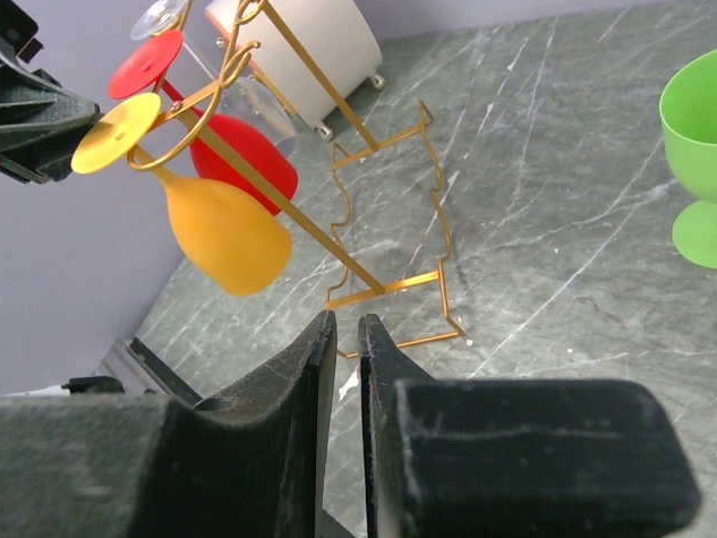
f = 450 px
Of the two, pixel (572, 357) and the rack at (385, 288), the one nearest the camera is pixel (572, 357).
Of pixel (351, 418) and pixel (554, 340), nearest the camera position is pixel (554, 340).
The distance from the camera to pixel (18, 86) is 31.8 centimetres.
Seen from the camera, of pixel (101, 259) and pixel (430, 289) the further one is pixel (101, 259).
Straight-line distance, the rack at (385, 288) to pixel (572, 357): 19.9 centimetres.
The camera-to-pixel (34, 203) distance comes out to 71.3 centimetres.
